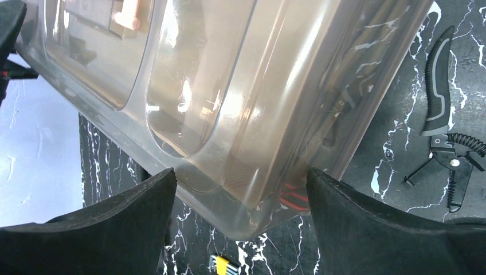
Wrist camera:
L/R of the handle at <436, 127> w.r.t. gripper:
Right
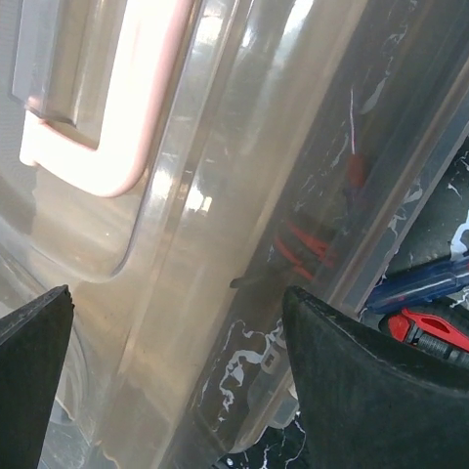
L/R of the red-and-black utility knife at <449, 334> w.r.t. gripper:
Right
